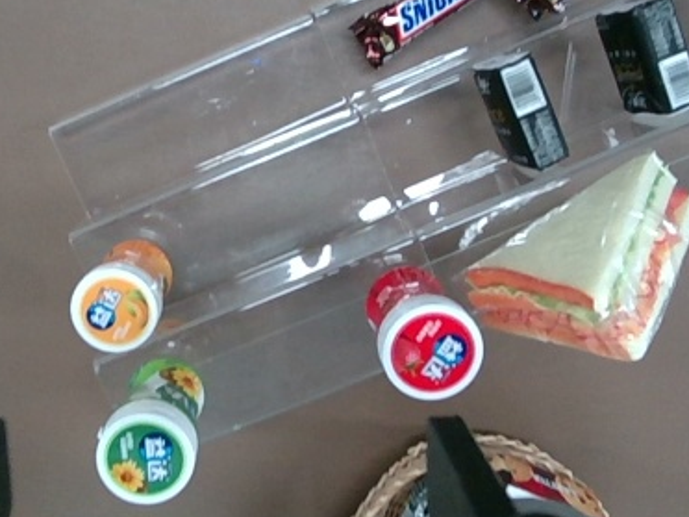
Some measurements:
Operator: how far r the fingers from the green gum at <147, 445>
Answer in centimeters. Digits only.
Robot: 26.6
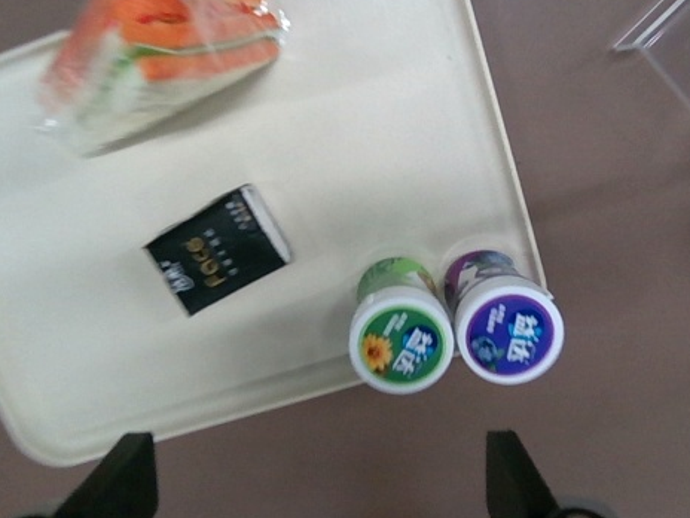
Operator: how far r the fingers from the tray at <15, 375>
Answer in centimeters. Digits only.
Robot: 35.2
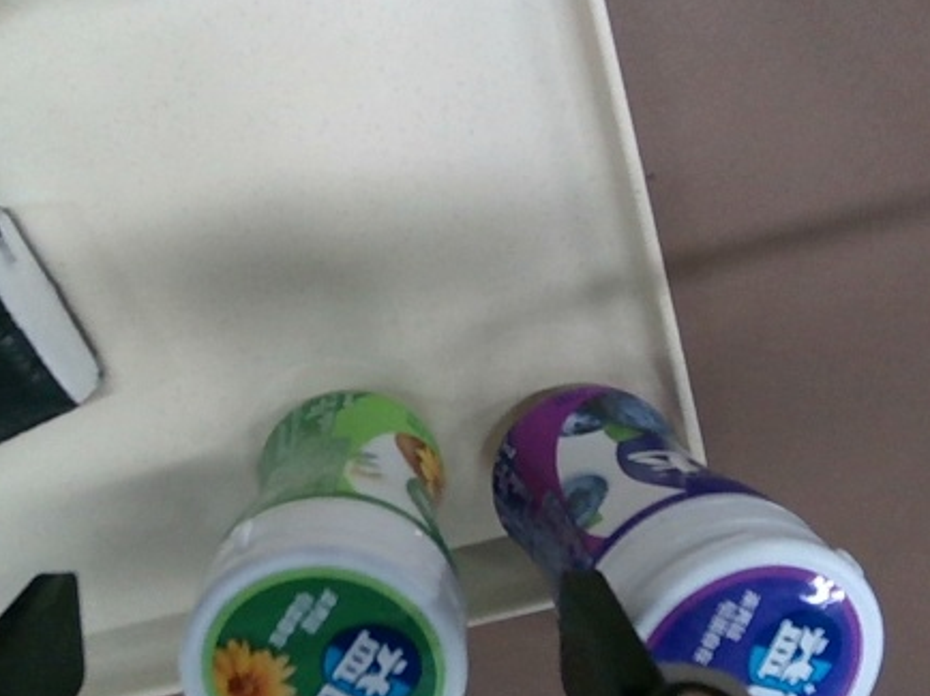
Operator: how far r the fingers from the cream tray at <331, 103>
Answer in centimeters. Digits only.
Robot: 11.7
